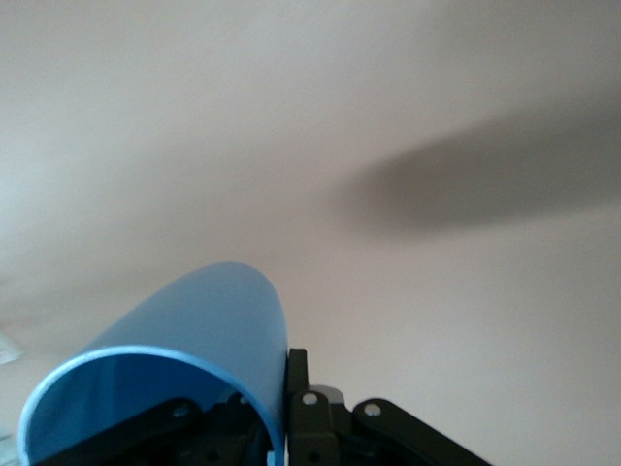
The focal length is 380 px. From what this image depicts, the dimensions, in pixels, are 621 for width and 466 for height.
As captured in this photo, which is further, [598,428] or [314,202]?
[598,428]

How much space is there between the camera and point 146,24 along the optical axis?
27.5 cm

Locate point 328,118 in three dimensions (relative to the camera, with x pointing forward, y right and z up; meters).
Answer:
(0.275, 0.011, 0.085)

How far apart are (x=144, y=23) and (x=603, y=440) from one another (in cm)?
56.2

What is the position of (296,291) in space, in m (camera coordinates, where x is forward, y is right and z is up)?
(0.385, -0.017, -0.058)

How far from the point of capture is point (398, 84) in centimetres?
24.8

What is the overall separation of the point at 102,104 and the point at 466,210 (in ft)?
1.04

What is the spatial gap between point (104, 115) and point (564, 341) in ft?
1.48

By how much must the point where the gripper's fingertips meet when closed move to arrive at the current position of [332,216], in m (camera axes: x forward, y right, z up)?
(0.158, 0.027, 0.075)

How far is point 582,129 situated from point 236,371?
250 mm

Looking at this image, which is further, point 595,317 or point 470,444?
point 470,444

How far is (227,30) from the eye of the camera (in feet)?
0.85

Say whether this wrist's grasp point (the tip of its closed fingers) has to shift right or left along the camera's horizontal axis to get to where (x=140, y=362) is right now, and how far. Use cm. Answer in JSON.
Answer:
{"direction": "left", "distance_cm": 6.5}

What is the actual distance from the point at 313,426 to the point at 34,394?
8.4 cm

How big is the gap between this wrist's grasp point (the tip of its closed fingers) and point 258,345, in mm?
42

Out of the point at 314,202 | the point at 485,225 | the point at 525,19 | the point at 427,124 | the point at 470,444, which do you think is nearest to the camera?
the point at 525,19

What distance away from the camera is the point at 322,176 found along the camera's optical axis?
0.30 m

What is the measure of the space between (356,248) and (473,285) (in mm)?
104

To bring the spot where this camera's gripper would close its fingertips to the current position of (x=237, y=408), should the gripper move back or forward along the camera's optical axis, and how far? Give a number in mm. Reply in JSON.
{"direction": "back", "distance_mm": 51}

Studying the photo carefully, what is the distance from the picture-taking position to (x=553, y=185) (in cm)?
25.5

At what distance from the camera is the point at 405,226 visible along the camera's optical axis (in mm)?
307

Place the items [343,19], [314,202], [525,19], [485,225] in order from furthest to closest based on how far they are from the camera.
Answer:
[314,202]
[485,225]
[343,19]
[525,19]

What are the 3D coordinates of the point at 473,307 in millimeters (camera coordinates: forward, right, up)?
(331, 142, -64)

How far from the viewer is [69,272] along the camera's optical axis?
19.30 inches

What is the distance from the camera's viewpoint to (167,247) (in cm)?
40.5

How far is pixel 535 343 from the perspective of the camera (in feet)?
1.09

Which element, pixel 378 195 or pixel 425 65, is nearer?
pixel 425 65
